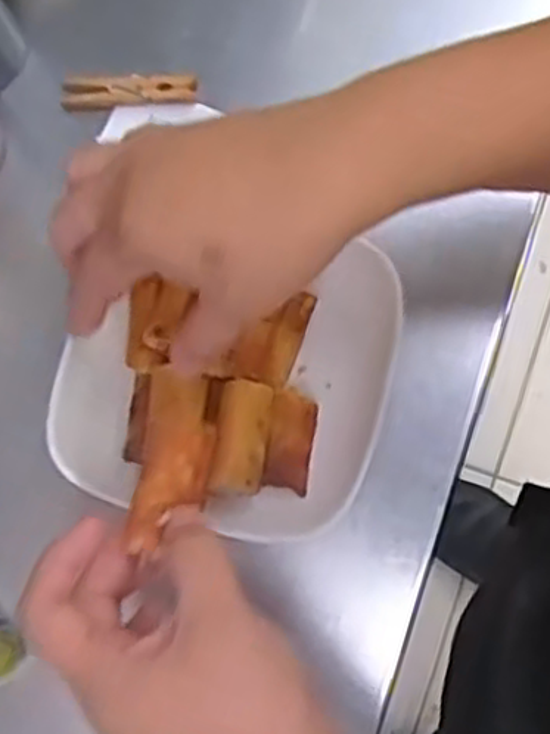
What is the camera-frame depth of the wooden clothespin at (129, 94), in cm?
50.4
